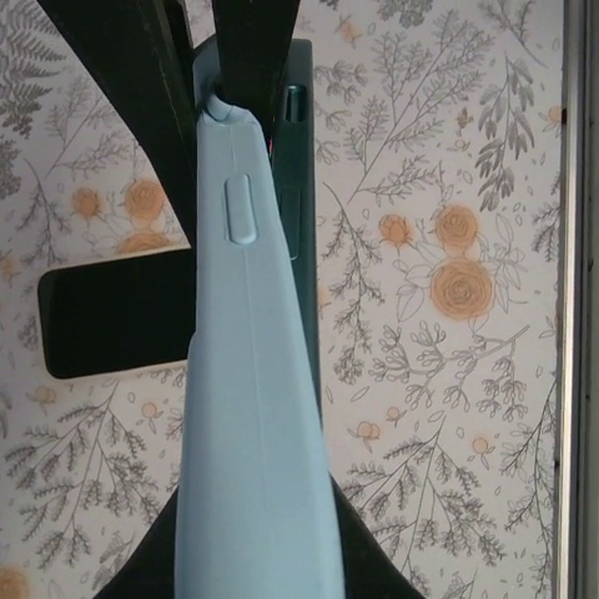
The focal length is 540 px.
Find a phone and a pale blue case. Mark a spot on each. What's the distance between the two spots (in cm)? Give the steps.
Phone: at (119, 302), depth ≈ 33.7 cm
Pale blue case: at (258, 539), depth ≈ 5.3 cm
Difference in the image plane ≈ 8.2 cm
Depth difference = 33.7 - 5.3 = 28.4 cm
Total distance = √(difference in the image plane² + depth difference²) = √(8.2² + 28.4²) = 29.6 cm
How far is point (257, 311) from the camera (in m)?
0.07
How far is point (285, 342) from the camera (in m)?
0.07
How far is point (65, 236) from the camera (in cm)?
35.7
